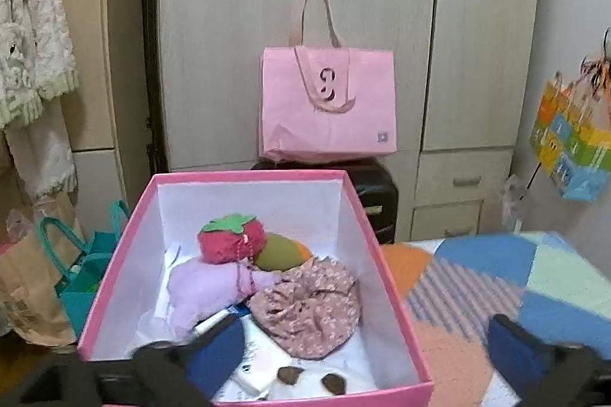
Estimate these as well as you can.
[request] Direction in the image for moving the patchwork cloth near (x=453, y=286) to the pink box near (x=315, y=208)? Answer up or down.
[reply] up
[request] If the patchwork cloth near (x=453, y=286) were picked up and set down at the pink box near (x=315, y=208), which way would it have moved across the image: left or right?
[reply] left
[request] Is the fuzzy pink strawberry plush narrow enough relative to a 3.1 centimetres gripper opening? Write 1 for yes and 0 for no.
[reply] 0
